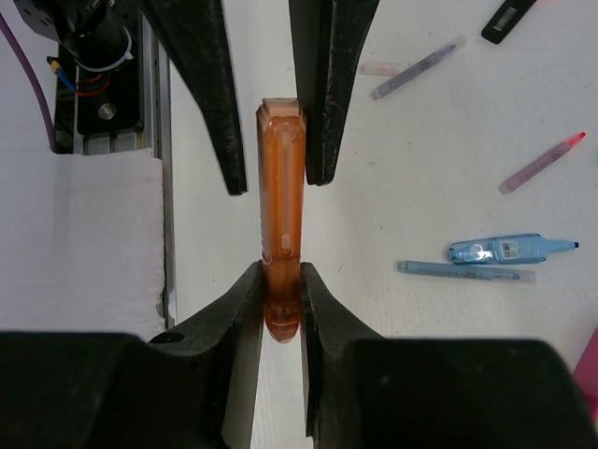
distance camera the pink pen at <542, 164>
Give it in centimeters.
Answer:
34.9cm.
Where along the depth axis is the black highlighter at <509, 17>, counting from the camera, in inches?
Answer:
15.4in.
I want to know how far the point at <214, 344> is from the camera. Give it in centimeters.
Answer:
6.7cm.
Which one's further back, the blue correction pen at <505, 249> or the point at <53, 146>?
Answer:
The point at <53, 146>.
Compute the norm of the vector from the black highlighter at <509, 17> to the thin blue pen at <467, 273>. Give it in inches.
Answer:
11.3in.
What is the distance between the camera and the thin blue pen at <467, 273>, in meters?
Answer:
0.326m.
